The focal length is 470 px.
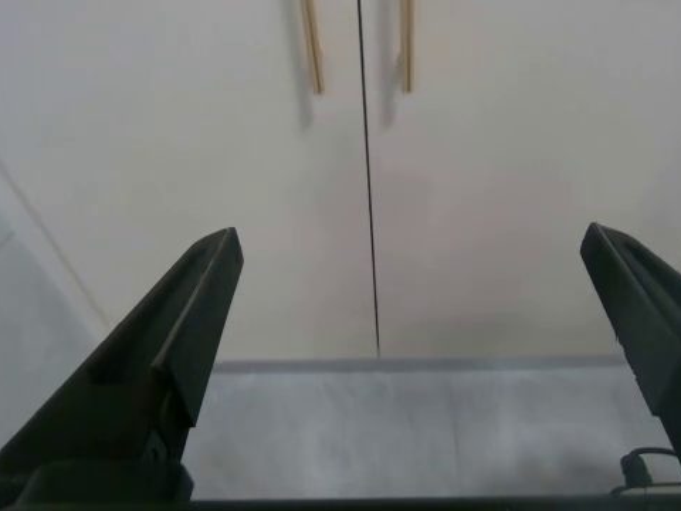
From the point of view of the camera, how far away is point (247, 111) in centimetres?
48.5

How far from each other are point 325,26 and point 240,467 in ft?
2.283

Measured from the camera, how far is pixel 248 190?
0.555 metres

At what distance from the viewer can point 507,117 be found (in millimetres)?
471

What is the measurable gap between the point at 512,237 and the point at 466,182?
0.114 meters

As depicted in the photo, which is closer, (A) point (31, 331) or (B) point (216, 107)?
(B) point (216, 107)

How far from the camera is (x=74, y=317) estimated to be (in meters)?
0.725

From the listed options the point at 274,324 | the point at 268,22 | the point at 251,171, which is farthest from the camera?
the point at 274,324

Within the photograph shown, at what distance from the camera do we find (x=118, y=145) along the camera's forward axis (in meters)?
0.520

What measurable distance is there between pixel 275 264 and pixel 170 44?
293 millimetres

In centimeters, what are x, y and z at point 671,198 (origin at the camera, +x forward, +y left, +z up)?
(52.9, -39.9, 6.9)

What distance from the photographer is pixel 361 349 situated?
77.6cm

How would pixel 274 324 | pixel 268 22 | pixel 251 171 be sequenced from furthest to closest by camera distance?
pixel 274 324 → pixel 251 171 → pixel 268 22

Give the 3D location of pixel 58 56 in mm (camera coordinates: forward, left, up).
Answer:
(456, 260, 185)

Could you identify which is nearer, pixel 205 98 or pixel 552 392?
pixel 205 98

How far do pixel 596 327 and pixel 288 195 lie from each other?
0.529 metres

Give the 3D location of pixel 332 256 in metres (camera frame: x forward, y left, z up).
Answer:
(0.624, 0.010, -0.001)

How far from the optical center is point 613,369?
851 mm

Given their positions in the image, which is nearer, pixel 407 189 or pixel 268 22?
pixel 268 22

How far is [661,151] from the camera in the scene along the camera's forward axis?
48.6 centimetres

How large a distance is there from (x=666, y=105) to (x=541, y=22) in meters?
0.170

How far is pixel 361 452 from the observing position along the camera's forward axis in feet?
2.612

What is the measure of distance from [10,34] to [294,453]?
2.246 ft
